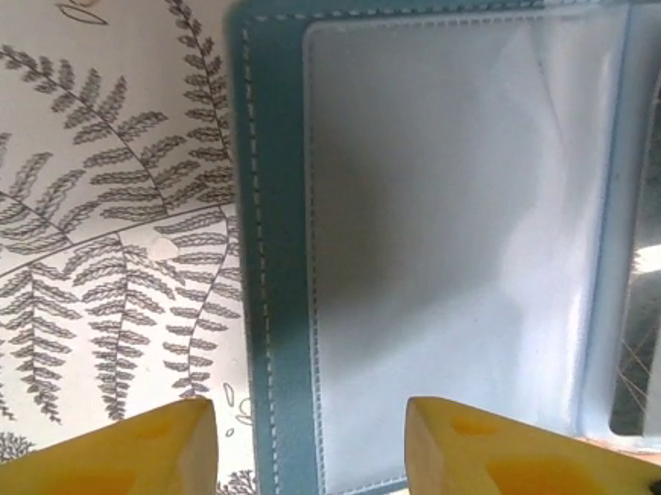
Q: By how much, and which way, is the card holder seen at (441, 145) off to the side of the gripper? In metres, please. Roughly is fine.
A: 0.02 m right
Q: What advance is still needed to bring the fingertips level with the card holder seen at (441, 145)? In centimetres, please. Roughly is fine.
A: 3 cm
